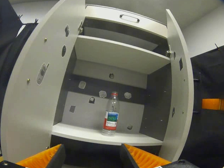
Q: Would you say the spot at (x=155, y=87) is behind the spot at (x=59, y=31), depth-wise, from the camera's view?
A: yep
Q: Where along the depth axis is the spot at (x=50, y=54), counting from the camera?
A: I'd estimate 8.8 inches.
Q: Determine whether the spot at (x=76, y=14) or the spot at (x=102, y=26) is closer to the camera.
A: The spot at (x=76, y=14), I think.
